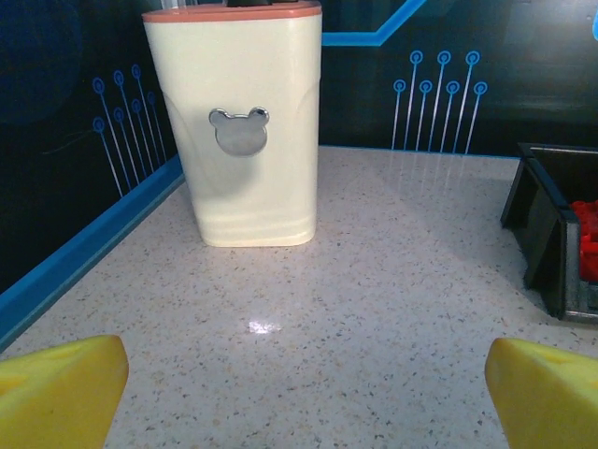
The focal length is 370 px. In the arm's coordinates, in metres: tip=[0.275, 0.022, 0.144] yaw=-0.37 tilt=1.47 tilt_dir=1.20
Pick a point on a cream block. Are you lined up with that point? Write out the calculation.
Cream block: at (280, 186)
Spot straight below the gripper: below the picture
Offset right in the picture ≈ -0.023 m
Offset up in the picture ≈ 0.228 m
Picture right, in the arm's axes = (cos(yaw), sin(yaw)) = (cos(-0.37), sin(-0.37)) = (0.932, -0.362)
Picture up, in the arm's axes = (-sin(yaw), cos(yaw)) = (0.362, 0.932)
Move = offset right × picture right + offset up × picture up = -0.023 × (0.932, -0.362) + 0.228 × (0.362, 0.932) = (0.061, 0.221) m
Target = tip + move = (0.275, 0.022) + (0.061, 0.221) = (0.336, 0.243) m
Distance to move = √(0.061² + 0.221²) = 0.229 m
Lined up (within 0.02 m)? 0.229 ≥ 0.02, so no
